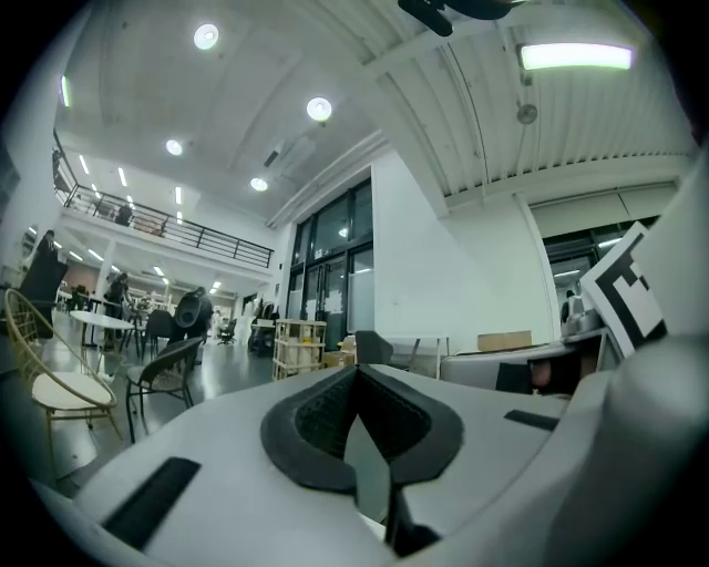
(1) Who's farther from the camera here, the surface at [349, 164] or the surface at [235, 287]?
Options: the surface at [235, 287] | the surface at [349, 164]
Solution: the surface at [235, 287]
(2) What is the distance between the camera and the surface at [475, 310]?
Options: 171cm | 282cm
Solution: 171cm
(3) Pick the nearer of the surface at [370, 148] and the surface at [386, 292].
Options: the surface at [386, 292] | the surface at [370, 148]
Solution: the surface at [386, 292]
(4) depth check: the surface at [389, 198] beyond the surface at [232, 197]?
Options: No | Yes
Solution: No
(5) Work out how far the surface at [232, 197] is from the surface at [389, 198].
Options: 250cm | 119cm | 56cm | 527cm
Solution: 527cm
